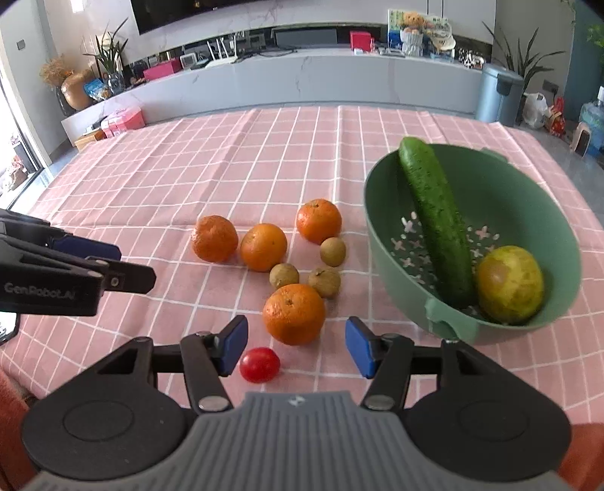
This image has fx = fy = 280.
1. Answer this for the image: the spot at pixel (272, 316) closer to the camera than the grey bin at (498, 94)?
Yes.
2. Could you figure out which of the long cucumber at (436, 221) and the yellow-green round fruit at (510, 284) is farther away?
long cucumber
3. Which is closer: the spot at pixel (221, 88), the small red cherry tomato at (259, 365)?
small red cherry tomato at (259, 365)
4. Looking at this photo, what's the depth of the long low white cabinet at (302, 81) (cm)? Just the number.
144.7
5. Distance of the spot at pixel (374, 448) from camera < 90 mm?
Yes.
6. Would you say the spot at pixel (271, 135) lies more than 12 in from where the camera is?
Yes.
